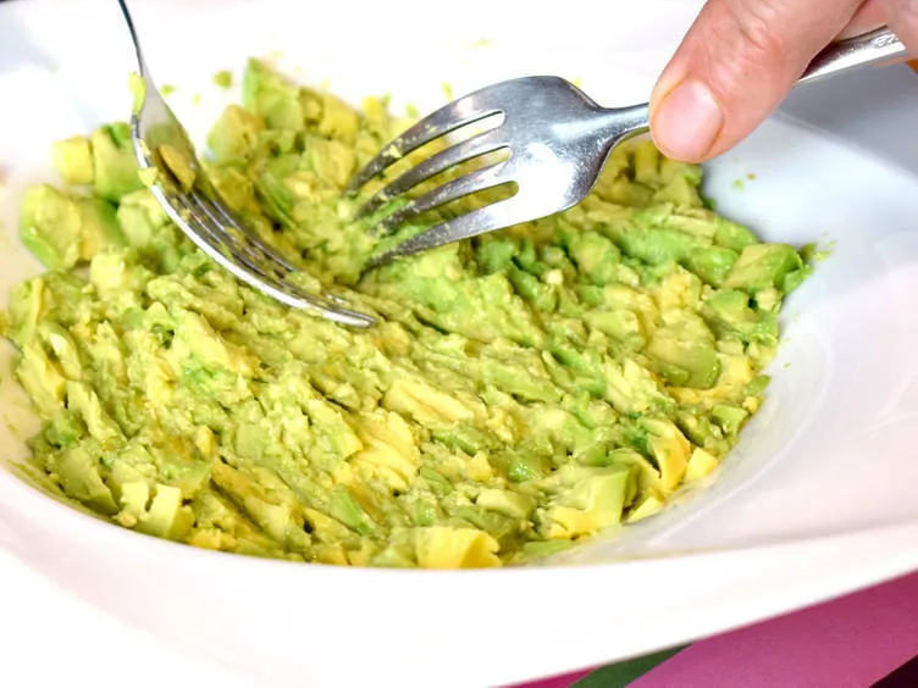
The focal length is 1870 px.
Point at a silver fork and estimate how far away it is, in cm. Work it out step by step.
Pixel: (534, 148)
Endpoints: (360, 207), (894, 34)
Size in pixels = sqrt((894 - 360)^2 + (207 - 34)^2) = 561 px
Actual size ≈ 11.5 cm
Distance = focal length * actual size / size in pixels = 1870 * 11.5 / 561 = 38.3 cm
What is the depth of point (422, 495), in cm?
35.2
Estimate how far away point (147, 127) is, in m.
0.402
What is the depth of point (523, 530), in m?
0.344
